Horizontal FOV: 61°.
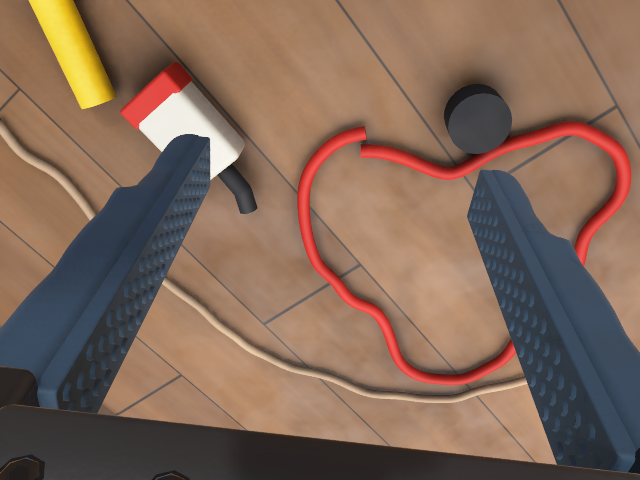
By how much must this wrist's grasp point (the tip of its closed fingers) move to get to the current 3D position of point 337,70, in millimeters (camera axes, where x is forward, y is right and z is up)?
(140, 3, 77)

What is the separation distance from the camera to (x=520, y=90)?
0.305 meters

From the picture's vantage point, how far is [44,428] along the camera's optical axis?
60 mm

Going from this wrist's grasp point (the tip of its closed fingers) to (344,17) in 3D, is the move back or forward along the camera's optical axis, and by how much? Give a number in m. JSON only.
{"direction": "forward", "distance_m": 0.125}

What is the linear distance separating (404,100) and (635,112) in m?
0.130

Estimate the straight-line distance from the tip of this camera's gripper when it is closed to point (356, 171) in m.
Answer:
0.172

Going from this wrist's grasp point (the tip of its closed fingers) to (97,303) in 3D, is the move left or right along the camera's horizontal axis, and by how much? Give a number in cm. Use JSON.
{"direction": "left", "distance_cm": 4.6}

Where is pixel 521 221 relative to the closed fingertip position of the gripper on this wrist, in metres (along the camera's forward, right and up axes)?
(-0.032, 0.043, -0.015)

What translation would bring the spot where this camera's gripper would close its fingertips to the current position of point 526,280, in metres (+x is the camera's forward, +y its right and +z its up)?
(-0.048, 0.038, -0.028)

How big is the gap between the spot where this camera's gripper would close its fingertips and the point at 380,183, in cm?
17.6

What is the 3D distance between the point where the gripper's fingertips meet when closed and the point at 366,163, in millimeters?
171

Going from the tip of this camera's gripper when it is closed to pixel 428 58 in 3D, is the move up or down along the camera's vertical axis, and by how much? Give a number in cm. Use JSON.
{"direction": "up", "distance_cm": 8.1}

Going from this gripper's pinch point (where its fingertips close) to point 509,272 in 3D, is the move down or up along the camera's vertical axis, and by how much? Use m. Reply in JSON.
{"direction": "down", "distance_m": 0.027}

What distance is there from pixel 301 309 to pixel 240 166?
117 millimetres

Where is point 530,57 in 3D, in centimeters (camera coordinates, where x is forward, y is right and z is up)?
(29.6, 11.5, 10.0)

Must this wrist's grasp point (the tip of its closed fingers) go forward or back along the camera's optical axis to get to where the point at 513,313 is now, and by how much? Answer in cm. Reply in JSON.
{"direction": "back", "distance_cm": 4.5}

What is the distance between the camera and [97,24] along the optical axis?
0.997 ft

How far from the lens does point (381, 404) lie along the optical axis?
43.7cm

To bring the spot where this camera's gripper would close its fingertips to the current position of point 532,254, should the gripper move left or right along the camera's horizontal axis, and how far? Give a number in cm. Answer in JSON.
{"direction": "right", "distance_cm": 4.2}

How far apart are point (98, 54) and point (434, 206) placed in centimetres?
22.1
